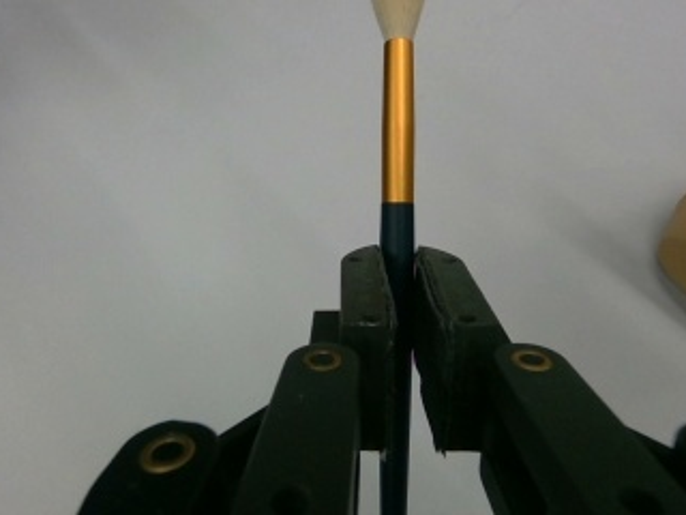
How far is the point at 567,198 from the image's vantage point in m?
0.224

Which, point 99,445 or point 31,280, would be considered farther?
point 31,280

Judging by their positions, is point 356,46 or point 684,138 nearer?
point 684,138

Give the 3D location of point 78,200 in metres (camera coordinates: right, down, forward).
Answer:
(-0.134, -0.029, 0.239)

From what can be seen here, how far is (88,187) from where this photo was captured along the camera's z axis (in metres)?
0.242

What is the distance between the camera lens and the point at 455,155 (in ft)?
0.781

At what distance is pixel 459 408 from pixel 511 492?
0.015 meters

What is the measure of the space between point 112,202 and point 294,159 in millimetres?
94

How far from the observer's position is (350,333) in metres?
0.075

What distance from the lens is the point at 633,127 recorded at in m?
0.239

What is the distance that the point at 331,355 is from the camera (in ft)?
0.237

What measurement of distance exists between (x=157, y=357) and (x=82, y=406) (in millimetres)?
35

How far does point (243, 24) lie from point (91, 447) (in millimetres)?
243

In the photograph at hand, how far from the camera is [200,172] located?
24.2cm

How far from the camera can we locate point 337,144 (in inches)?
9.63

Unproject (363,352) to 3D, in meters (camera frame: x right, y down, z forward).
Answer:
(0.003, 0.015, 0.076)

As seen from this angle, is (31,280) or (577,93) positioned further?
(577,93)

